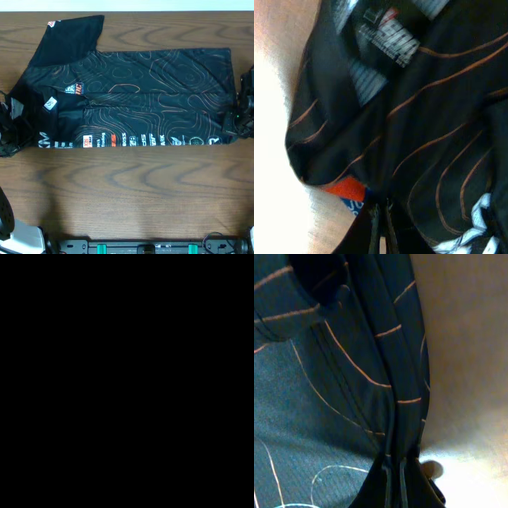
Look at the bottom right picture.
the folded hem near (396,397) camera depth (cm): 8.2
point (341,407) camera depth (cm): 8.5
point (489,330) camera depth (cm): 7.6
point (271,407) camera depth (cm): 8.9
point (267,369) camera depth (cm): 8.4
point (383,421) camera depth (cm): 8.6
